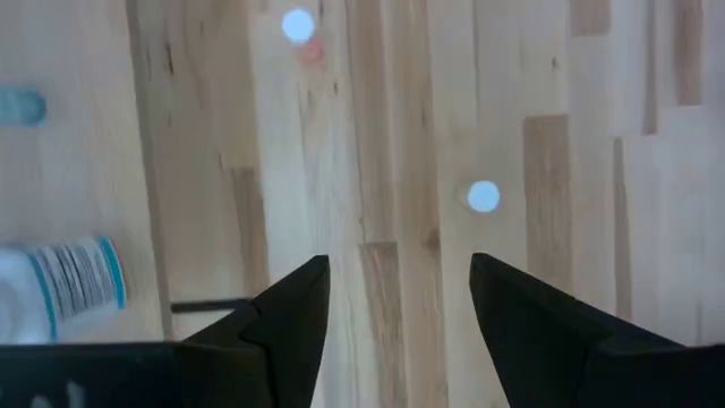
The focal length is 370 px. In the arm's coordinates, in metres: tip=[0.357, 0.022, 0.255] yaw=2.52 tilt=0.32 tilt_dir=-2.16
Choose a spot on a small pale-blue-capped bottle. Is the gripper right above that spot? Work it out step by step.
Small pale-blue-capped bottle: at (24, 109)
Going straight down, the gripper lands at: (379, 220)
Offset right in the image ≈ -0.204 m
Offset up in the image ≈ 0.074 m
Image right, in the arm's axes = (cos(yaw), sin(yaw)) = (cos(2.52), sin(2.52)) = (-0.813, 0.582)
Image up, in the arm's axes = (-sin(yaw), cos(yaw)) = (-0.582, -0.813)
Move = offset right × image right + offset up × image up = -0.204 × (-0.813, 0.582) + 0.074 × (-0.582, -0.813) = (0.123, -0.179) m
Goal = tip + move = (0.357, 0.022) + (0.123, -0.179) = (0.480, -0.157) m
Length of the move = √(0.123² + (-0.179)²) = 0.217 m
Lined up (within 0.02 m)? 0.217 ≥ 0.02, so no
